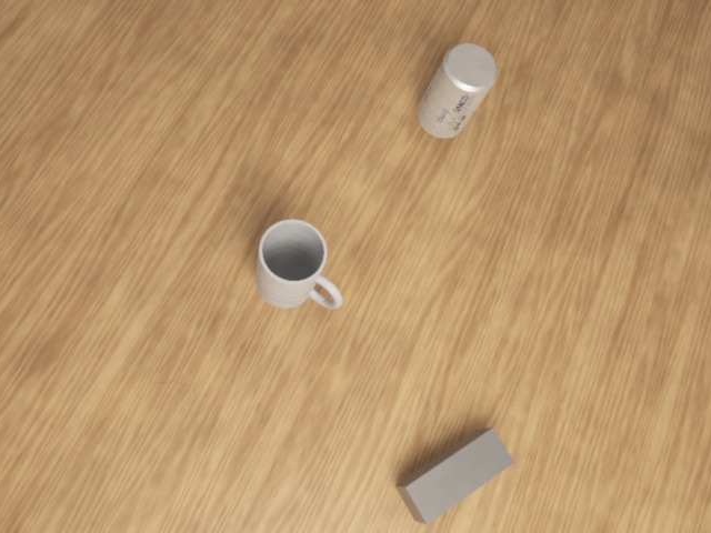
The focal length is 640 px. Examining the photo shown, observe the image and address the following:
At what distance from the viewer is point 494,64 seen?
749 mm

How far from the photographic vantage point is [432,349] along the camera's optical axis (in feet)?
2.51

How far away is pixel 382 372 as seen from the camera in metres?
0.74

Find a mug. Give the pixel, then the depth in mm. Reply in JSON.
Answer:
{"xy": [293, 261], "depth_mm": 760}

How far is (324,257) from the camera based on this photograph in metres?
0.66

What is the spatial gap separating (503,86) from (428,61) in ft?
0.36

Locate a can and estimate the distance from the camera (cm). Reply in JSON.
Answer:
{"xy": [457, 90], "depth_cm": 74.2}

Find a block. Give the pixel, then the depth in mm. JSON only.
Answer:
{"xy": [453, 474], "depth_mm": 679}

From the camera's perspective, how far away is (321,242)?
665mm

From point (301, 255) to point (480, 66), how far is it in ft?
1.00

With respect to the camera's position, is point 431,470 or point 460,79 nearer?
point 431,470

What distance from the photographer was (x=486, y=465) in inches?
27.06

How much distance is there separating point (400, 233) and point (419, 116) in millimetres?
164

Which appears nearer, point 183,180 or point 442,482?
point 442,482

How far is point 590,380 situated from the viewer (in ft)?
2.59

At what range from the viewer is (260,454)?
27.39 inches

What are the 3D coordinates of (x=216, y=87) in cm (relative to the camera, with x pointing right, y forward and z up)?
(-17.6, 81.1, 22.6)

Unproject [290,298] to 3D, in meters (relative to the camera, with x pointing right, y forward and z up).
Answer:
(-0.071, 0.700, -0.034)

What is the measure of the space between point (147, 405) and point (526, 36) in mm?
711
